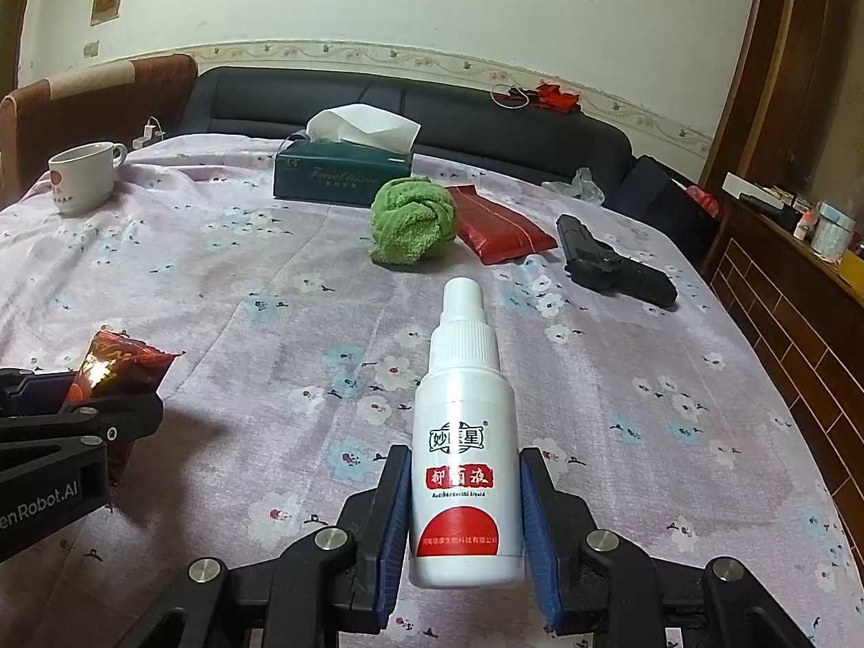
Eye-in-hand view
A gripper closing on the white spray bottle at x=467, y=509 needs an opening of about 27 millimetres.
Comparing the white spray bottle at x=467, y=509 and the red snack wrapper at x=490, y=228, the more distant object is the red snack wrapper.
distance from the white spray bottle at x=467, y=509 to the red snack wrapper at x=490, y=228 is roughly 341 millimetres
